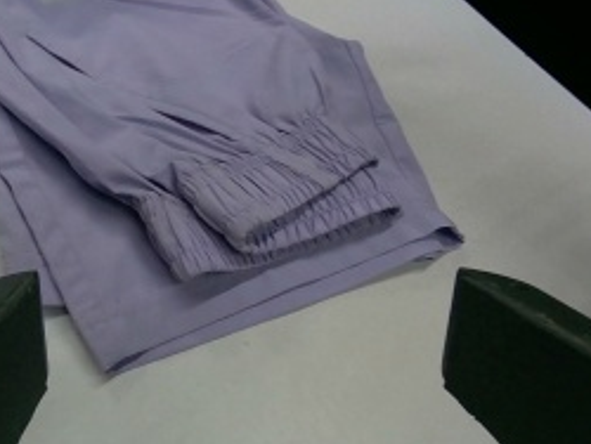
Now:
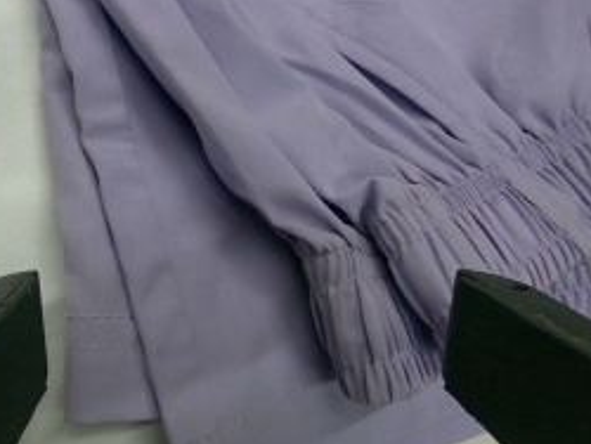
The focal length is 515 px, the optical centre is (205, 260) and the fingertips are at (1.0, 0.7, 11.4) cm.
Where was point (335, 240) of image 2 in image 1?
[150, 193]
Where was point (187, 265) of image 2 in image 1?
[70, 224]
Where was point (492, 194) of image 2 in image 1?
[259, 165]
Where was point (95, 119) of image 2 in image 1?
[5, 159]
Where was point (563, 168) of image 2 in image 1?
[305, 145]
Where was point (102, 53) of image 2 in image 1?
[6, 127]
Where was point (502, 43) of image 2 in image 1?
[259, 89]
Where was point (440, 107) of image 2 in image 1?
[219, 126]
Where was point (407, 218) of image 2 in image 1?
[196, 179]
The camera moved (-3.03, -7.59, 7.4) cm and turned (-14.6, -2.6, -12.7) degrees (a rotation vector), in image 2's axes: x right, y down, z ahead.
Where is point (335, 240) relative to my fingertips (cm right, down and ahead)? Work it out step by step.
In image 1: (150, 193)
Lens distortion: small
Corrected for the turn = (150, 193) rotated by (14.6, 2.6, 12.7) degrees = (203, 44)
Shift in y = 44 - 240 = -196 px
Pixels from centre = 44 - 260 = -216 px
Depth = (focal length * move down - pixels from centre * move ahead) / shift = (515 * (-7.59) - (-216) * 7.4) / (-196) = (-3908.85 - (-1598.4)) / (-196) = -2310.45 / (-196) = 11.8 cm
Right of the camera = (x - centre x) * depth / focal length = (335 - 205) * 11.8 / 515 = 3.0 cm
Down from the camera = (y - centre y) * depth / focal length = (240 - 260) * 11.8 / 515 = -0.5 cm
Offset = (right, down, depth) - fingertips = (3.0, -0.5, 11.8) - (1.0, 0.7, 11.4) = (2.0, -1.2, 0.4) cm
Would the fingertips close on that exact spot? maybe
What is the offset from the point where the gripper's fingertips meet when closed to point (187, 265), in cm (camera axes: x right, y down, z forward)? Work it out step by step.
In image 1: (70, 224)
Lens distortion: small
Corrected for the turn = (70, 224) rotated by (14.6, 2.6, 12.7) degrees = (114, 60)
Shift in y = 60 - 265 = -205 px
Pixels from centre = 60 - 260 = -200 px
Depth = (focal length * move down - pixels from centre * move ahead) / shift = (515 * (-7.59) - (-200) * 7.4) / (-205) = (-3908.85 - (-1480)) / (-205) = -2428.85 / (-205) = 11.8 cm
Right of the camera = (x - centre x) * depth / focal length = (187 - 205) * 11.8 / 515 = -0.4 cm
Down from the camera = (y - centre y) * depth / focal length = (265 - 260) * 11.8 / 515 = 0.1 cm
Offset = (right, down, depth) - fingertips = (-0.4, 0.1, 11.8) - (1.0, 0.7, 11.4) = (-1.4, -0.6, 0.4) cm
Would the fingertips close on that exact spot? maybe
